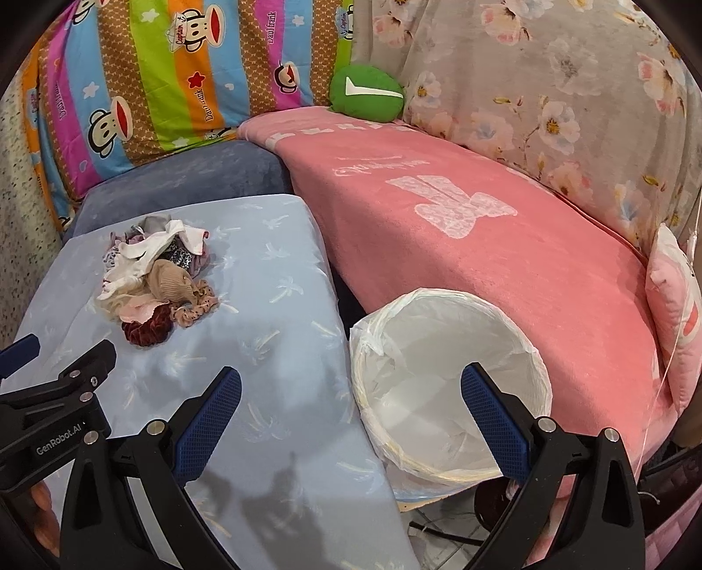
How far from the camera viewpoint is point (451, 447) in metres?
0.398

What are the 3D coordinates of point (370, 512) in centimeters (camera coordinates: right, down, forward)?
(1.5, 19.0, 18.1)

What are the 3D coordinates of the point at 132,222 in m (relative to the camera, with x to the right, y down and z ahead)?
(-0.504, -0.166, 0.452)

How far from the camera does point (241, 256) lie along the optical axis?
1.291 feet

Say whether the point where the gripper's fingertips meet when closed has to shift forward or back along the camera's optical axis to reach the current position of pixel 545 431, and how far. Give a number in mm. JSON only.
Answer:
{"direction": "back", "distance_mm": 69}

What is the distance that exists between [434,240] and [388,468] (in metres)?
0.327

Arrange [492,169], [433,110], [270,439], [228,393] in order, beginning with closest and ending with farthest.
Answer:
1. [228,393]
2. [270,439]
3. [492,169]
4. [433,110]

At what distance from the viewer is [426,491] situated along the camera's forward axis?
0.842 ft

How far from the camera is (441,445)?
1.378ft

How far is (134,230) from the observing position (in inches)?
12.56

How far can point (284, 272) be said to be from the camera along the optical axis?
0.379 meters

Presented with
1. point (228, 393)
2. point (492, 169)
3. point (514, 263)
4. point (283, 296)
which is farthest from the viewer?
point (492, 169)

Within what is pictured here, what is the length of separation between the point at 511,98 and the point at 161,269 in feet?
3.489

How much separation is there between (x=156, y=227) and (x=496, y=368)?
577 millimetres

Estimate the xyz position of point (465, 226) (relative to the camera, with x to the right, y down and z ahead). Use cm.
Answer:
(19.9, -12.3, 44.2)

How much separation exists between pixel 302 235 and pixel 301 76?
0.960 meters

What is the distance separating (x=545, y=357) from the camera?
0.286m

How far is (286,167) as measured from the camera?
773 mm

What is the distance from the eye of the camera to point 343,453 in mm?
219

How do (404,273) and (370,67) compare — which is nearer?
(404,273)

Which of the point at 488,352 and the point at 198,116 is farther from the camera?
the point at 198,116

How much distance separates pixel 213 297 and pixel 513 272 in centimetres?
43.4

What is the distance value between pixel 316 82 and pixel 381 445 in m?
1.334

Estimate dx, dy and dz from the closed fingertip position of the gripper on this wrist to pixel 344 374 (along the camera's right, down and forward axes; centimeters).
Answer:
(-1.0, 4.7, 14.9)

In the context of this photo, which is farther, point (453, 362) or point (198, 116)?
point (198, 116)

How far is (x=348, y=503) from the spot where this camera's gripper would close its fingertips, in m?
0.155

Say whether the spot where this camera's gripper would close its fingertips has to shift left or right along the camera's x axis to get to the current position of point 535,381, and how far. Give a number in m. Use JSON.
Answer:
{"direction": "right", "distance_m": 0.230}
